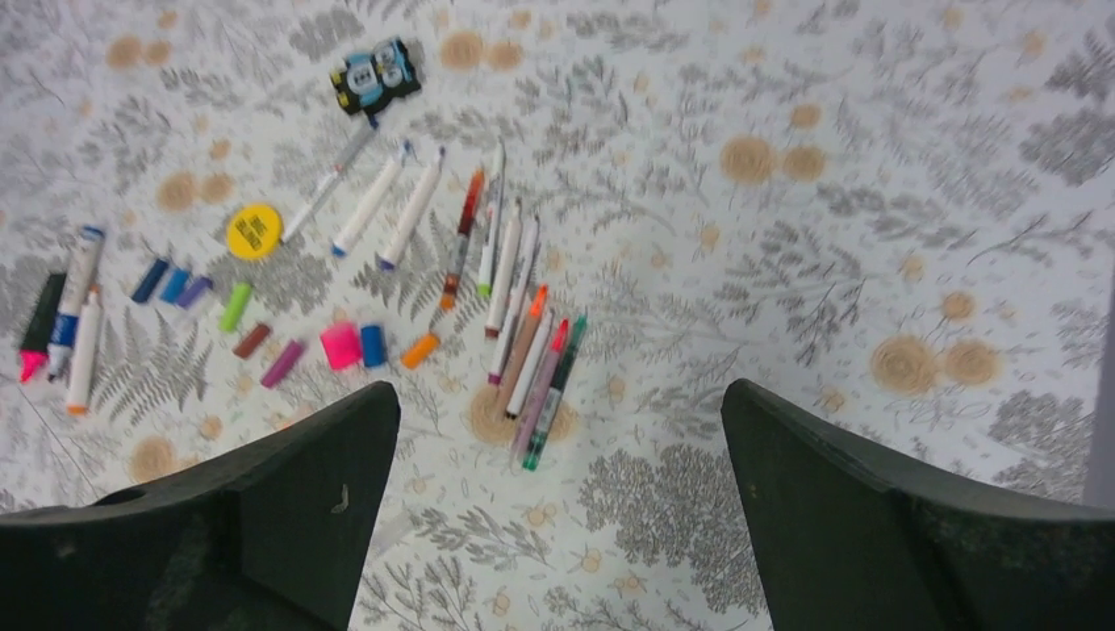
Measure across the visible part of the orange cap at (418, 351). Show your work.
Actual size ≈ 3.2 cm
Endpoints: (404, 366), (435, 336)
Apparent size = √((435 - 404)² + (366 - 336)²) = 43 px
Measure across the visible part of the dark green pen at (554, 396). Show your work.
Actual size ≈ 11.7 cm
Endpoints: (527, 468), (585, 314)
Apparent size = √((585 - 527)² + (468 - 314)²) = 165 px
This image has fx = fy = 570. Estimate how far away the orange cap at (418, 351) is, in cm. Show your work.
Distance from the camera = focal length · actual size / apparent size = 570 · 3.2 / 43 = 42.4 cm
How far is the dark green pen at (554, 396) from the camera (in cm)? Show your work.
Distance from the camera = focal length · actual size / apparent size = 570 · 11.7 / 165 = 40.4 cm
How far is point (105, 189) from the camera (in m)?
0.525
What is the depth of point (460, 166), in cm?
46.7
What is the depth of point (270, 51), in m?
0.529
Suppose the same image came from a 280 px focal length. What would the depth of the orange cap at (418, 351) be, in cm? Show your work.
Distance from the camera = focal length · actual size / apparent size = 280 · 3.2 / 43 = 20.8 cm
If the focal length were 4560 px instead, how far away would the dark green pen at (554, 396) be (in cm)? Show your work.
Distance from the camera = focal length · actual size / apparent size = 4560 · 11.7 / 165 = 323.3 cm
